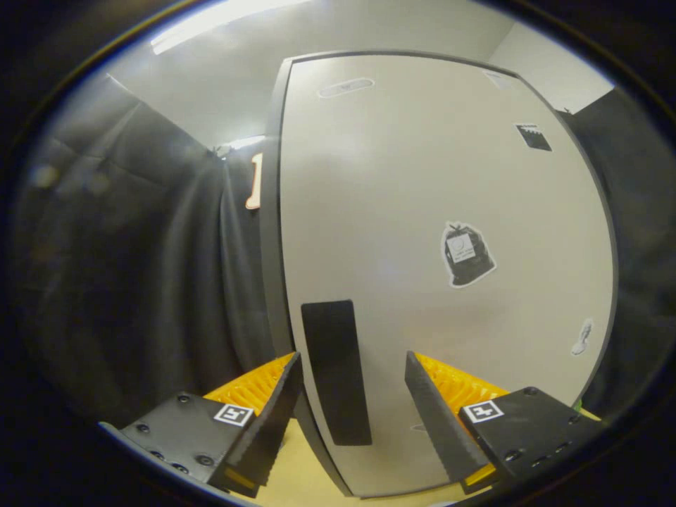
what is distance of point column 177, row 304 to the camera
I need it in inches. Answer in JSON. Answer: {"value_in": 23}
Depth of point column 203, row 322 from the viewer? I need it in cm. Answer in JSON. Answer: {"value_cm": 64}
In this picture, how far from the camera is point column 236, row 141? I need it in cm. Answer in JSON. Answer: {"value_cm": 91}
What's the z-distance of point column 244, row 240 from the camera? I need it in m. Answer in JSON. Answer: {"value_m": 0.76}
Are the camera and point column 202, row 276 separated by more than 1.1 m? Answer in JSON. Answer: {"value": false}
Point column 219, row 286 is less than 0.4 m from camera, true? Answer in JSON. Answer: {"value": false}
